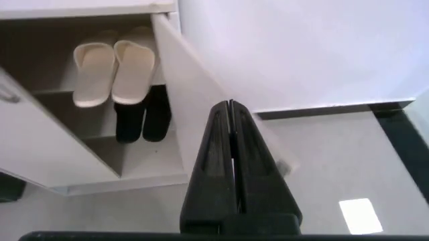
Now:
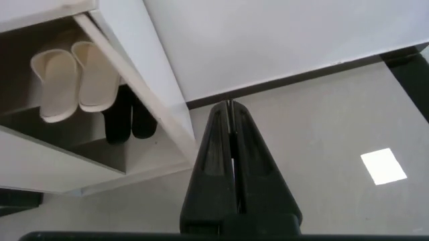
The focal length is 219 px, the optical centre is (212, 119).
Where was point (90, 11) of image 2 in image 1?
[170, 12]
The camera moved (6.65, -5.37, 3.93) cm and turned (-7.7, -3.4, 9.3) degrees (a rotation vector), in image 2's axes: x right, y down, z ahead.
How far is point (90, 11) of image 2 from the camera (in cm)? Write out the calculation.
In image 1: (170, 12)
Lens distortion: small
Corrected for the turn = (170, 12) rotated by (7.7, 3.4, -9.3) degrees = (160, -17)
Shift in x = 160 − 90 = 70 px
Pixels from centre = 160 − 212 = -52 px
Depth = (focal length × move right − pixels from centre × move ahead) ÷ shift = (219 × 6.65 − (-52) × 3.93) ÷ 70 = (1456.35 − (-204.36)) ÷ 70 = 1660.71 ÷ 70 = 23.7 cm
